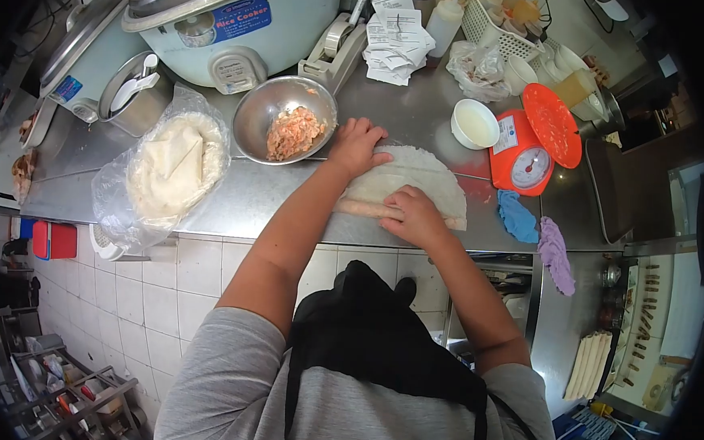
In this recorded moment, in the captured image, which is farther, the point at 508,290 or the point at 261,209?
the point at 508,290

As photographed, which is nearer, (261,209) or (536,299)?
(261,209)

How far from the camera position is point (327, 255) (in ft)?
3.956

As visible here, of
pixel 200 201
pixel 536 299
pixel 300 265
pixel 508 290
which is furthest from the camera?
pixel 508 290

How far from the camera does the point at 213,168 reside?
15.28 inches

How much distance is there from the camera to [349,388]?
6.86 inches

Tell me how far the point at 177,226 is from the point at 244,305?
30.0cm

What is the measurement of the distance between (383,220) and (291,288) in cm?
18.7

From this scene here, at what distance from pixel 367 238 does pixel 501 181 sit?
297 millimetres

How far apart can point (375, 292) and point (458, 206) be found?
0.417m

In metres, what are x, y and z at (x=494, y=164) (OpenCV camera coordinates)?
(0.296, -0.116, 0.442)

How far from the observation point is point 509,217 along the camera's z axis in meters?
0.427

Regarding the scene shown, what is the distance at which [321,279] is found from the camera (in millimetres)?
1195

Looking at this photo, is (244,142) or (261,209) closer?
(244,142)

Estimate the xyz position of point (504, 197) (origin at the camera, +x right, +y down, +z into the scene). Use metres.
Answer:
(0.314, -0.050, 0.437)

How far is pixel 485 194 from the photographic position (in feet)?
1.501

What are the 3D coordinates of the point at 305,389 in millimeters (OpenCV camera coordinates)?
(-36, 138, 165)

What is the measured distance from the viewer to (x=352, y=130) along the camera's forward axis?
15.89 inches

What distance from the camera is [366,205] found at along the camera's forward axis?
0.401 m

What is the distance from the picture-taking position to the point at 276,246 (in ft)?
0.851

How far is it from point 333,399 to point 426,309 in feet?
3.779

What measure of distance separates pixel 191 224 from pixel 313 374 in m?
0.365

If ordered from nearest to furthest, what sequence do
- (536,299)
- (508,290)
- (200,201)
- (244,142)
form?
1. (244,142)
2. (200,201)
3. (536,299)
4. (508,290)
